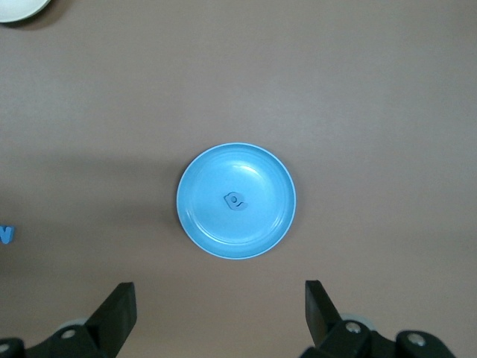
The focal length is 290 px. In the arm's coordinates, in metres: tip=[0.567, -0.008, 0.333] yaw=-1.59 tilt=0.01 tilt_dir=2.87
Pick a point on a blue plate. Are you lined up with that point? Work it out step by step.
Blue plate: pixel (262, 230)
Spot straight below the gripper: (232, 190)
Offset right in the picture ≈ 0.051 m
Offset up in the picture ≈ -0.071 m
Picture right, in the arm's axes = (cos(yaw), sin(yaw)) = (cos(-1.59), sin(-1.59)) = (-0.019, -1.000)
Picture up, in the arm's axes = (-sin(yaw), cos(yaw)) = (1.000, -0.019)
Move = offset right · picture right + offset up · picture up = 0.051 · (-0.019, -1.000) + (-0.071) · (1.000, -0.019) = (-0.072, -0.050) m
Goal = tip + move = (0.567, -0.008) + (-0.072, -0.050) = (0.495, -0.058) m
Distance to move = √((-0.072)² + (-0.050)²) = 0.088 m
Lined up (within 0.02 m)? 0.088 ≥ 0.02, so no
